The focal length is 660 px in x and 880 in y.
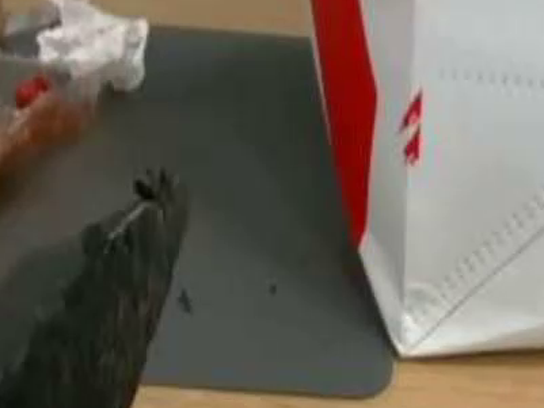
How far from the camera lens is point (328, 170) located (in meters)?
0.419

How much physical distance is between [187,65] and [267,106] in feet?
0.321

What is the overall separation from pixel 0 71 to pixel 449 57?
33.5cm

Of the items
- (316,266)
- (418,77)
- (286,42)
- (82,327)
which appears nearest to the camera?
(82,327)

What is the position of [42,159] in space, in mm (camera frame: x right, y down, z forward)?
(-134, -20, 434)

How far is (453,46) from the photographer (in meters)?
0.248

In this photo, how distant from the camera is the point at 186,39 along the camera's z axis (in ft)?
2.025

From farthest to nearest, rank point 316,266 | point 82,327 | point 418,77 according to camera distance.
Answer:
1. point 316,266
2. point 418,77
3. point 82,327

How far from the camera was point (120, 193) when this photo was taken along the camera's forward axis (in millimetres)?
399

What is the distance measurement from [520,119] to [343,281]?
112 millimetres

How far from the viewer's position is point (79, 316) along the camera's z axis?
9.4 centimetres

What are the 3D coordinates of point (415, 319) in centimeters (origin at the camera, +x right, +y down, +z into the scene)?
(6.2, 3.7, 27.9)

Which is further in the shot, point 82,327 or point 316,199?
point 316,199

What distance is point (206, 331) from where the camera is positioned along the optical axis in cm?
30.2

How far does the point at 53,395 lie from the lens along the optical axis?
0.088 metres

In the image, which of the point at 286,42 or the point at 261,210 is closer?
the point at 261,210

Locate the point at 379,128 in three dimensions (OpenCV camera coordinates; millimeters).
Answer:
(45, -24, 275)

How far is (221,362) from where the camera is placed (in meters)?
0.288

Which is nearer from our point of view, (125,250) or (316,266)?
(125,250)

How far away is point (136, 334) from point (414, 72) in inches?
6.80

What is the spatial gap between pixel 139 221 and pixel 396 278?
18.6 cm

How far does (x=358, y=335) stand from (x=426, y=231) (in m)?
0.051

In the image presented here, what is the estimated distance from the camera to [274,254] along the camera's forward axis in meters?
0.347
